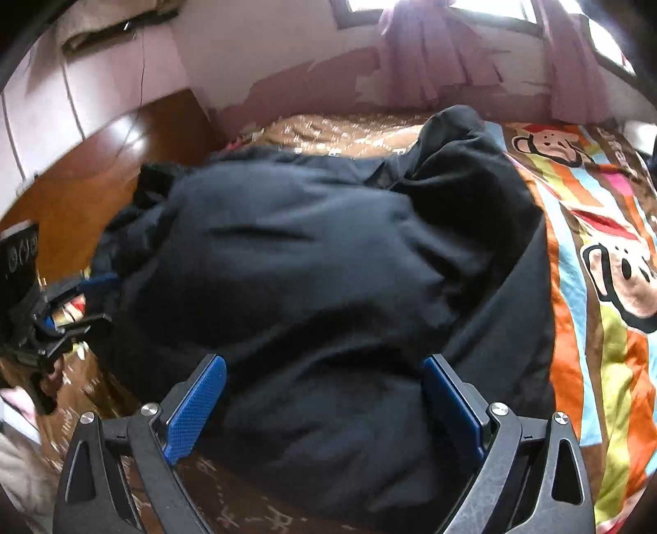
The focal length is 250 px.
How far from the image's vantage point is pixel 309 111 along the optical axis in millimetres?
1002

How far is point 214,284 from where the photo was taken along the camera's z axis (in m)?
0.129

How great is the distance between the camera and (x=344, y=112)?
3.135ft

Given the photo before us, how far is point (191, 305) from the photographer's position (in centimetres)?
13.4

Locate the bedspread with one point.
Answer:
[607,328]

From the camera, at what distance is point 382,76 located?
0.724 m

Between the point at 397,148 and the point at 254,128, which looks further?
the point at 254,128

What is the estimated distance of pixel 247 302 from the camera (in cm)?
12.4

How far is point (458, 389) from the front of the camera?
8.0cm

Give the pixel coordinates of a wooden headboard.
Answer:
[103,164]

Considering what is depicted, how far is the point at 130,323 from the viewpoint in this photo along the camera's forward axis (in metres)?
0.145

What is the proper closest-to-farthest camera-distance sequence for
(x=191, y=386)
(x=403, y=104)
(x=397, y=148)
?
(x=191, y=386), (x=397, y=148), (x=403, y=104)

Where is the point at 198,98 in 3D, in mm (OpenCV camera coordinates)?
(-741, -1083, 1023)

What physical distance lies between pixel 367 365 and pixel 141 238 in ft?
0.740

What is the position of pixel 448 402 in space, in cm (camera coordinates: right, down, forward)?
(4.8, 4.6, 8.3)

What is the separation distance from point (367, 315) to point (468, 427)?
70 millimetres

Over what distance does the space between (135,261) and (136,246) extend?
16mm

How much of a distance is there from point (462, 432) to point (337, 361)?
0.067 meters

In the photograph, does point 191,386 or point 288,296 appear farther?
point 288,296
